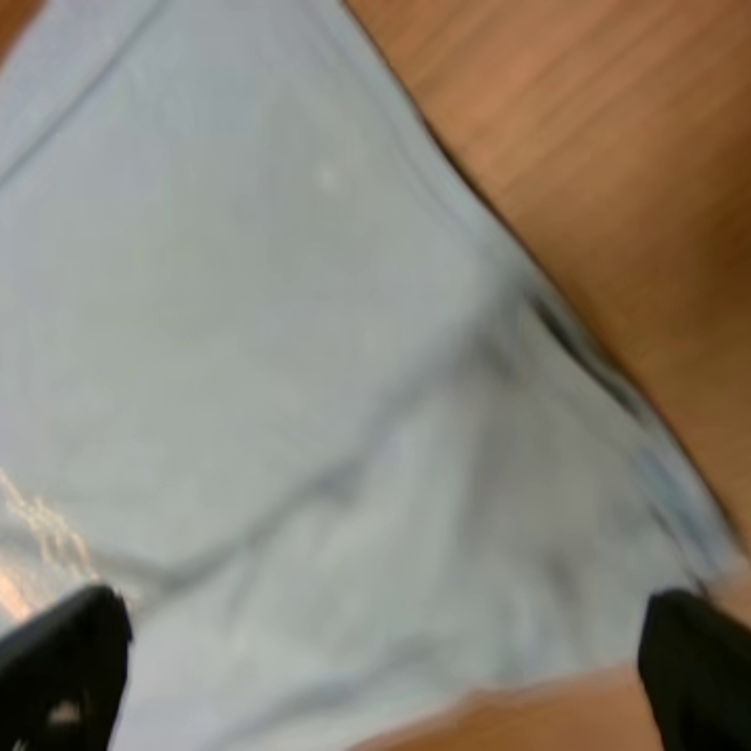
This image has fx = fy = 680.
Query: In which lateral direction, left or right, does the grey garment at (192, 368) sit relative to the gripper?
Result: Left
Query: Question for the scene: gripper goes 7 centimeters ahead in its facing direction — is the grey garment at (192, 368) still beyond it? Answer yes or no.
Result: Yes
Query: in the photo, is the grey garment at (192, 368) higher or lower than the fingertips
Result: Higher
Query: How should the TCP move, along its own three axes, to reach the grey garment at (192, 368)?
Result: 7.8 centimeters left / 4.0 centimeters down / 17.5 centimeters forward
